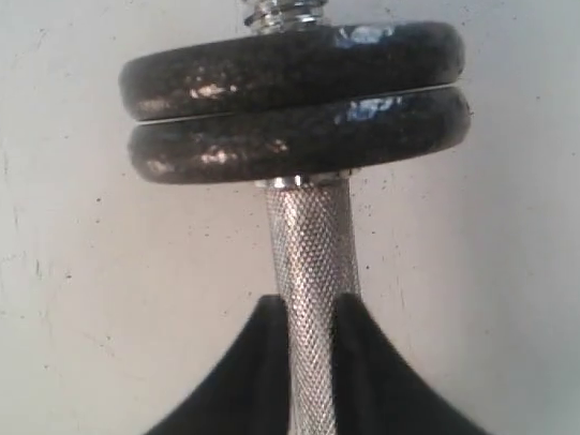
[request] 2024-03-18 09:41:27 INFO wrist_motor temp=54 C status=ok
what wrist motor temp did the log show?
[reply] 54 C
[request] what is distance of the dumbbell bar at <312, 249> to the camera
I need it in mm. Just the number.
[reply] 114
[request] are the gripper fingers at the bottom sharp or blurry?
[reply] blurry
[request] dist the black plate at <292, 65> to point <182, 220>? I need it in mm. Just the number.
[reply] 108
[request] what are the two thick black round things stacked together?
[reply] weight plates
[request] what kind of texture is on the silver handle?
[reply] crosshatched knurling
[request] I need to know if the black plate at <292, 65> is closer than 130 mm to the camera. Yes or no?
[reply] yes
[request] Along the viewing direction, how far away is point <567, 139>? I need it in mm. Just the number.
[reply] 209
